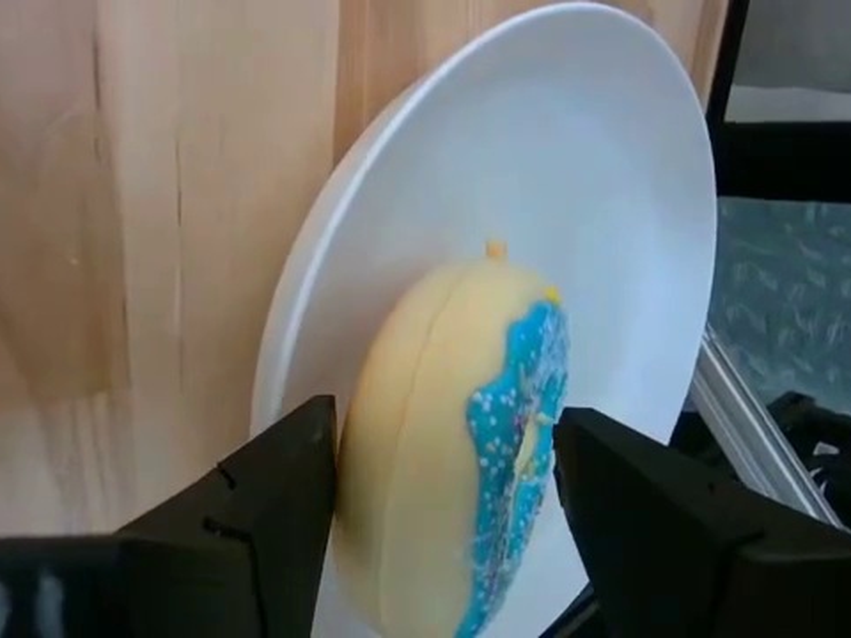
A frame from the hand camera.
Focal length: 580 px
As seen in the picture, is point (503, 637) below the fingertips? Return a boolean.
True.
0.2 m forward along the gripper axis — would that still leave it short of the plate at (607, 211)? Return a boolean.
False
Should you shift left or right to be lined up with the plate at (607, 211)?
Right.
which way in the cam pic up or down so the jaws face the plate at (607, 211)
Up.
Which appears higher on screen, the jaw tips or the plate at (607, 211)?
The plate at (607, 211).
